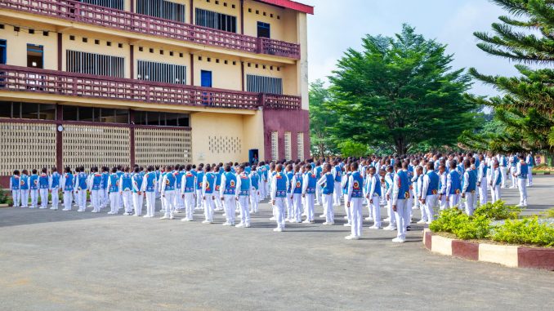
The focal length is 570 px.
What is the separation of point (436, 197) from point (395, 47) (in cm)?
2668

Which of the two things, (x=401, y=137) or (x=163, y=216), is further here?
(x=401, y=137)

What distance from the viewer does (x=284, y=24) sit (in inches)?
1315

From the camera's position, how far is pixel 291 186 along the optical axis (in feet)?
50.2

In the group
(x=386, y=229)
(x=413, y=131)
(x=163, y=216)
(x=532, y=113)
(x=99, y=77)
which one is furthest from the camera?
(x=413, y=131)

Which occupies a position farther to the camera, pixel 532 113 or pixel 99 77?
pixel 99 77

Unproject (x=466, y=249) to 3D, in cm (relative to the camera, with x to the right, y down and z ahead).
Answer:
(294, 146, 881)

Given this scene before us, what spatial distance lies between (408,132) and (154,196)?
2177 centimetres

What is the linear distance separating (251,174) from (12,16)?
1149 cm

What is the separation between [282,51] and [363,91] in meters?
6.44

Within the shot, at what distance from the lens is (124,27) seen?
24969 millimetres

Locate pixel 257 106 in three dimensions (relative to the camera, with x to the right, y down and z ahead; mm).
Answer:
(-1008, -2575, 29812)

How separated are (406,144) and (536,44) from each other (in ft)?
85.4

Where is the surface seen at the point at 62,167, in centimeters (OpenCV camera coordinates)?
(-886, 51, 2345)

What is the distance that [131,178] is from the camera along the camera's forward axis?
17.7 m

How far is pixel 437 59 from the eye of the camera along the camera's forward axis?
35500mm

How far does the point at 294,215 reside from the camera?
50.8ft

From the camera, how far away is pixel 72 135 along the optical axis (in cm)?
2375

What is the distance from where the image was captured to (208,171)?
15523mm

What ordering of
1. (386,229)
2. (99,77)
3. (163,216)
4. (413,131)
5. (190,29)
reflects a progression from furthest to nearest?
(413,131) > (190,29) > (99,77) > (163,216) > (386,229)

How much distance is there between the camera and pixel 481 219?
9312 mm

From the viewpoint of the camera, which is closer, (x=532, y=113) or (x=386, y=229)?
(x=532, y=113)

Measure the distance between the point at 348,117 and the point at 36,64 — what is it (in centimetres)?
1916
